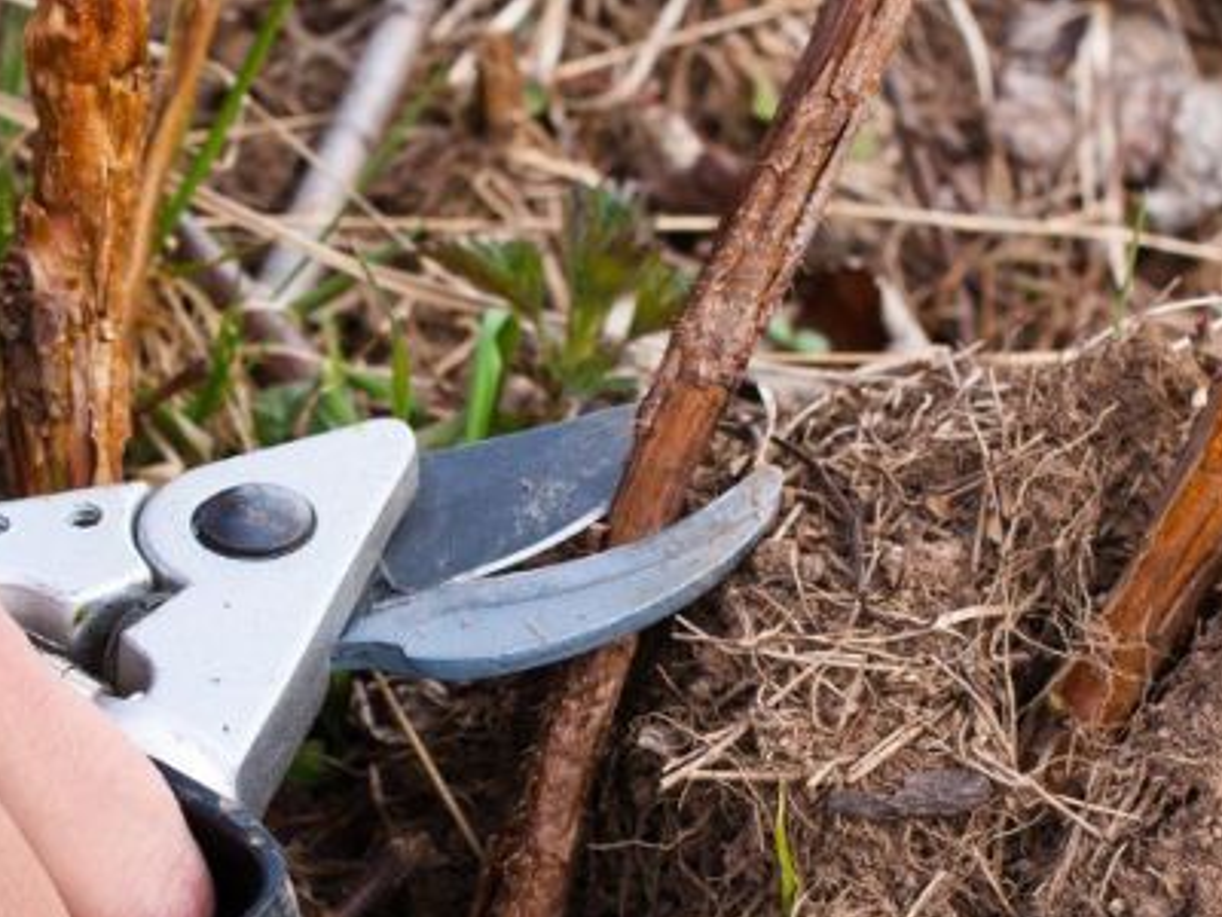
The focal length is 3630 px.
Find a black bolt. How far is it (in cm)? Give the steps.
Position in the image: (255, 521)
Endpoints: (193, 524), (313, 518)
Size in the image = √((313 - 193)² + (524 - 518)²) = 120 px
Real size ≈ 1.6 cm
Depth = focal length · real size / size in the image = 3630 · 1.6 / 120 = 48.4 cm
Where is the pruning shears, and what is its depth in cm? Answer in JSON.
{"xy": [233, 719], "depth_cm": 45.1}
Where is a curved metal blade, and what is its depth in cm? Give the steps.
Position in the image: (560, 597)
Endpoints: (337, 667), (777, 515)
Size in the image = √((777 - 337)² + (667 - 515)²) = 466 px
Real size ≈ 6.2 cm
Depth = focal length · real size / size in the image = 3630 · 6.2 / 466 = 48.3 cm
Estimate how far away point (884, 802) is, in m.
0.476
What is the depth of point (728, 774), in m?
0.480
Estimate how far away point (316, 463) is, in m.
0.486
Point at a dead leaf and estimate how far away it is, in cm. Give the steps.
Position in the image: (918, 796)
Endpoints: (826, 808), (994, 787)
Size in the image = √((994 - 826)² + (808 - 787)²) = 169 px
Real size ≈ 2.2 cm
Depth = focal length · real size / size in the image = 3630 · 2.2 / 169 = 47.3 cm
